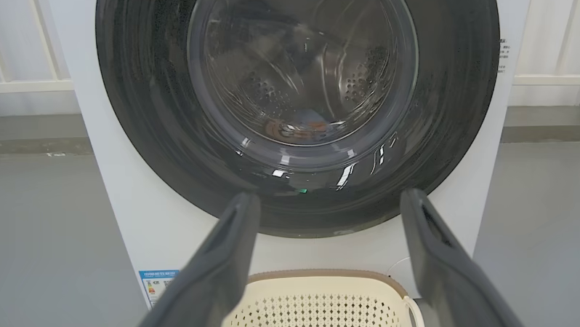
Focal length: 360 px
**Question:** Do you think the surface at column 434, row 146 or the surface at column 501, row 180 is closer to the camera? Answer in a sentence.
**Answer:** Depth-wise, of the surface at column 434, row 146 and the surface at column 501, row 180, the nearer is the surface at column 434, row 146.

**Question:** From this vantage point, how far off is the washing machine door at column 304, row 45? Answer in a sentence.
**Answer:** Seen from the camera, the washing machine door at column 304, row 45 lies at a depth of 43.4 centimeters.

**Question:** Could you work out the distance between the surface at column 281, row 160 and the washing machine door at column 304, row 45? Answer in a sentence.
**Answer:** Between the surface at column 281, row 160 and the washing machine door at column 304, row 45, the distance is 15.9 centimeters.

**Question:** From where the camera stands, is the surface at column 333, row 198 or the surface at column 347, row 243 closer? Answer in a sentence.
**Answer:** Looking at the surface at column 333, row 198 and the surface at column 347, row 243, what sits nearer the lens is the surface at column 333, row 198.

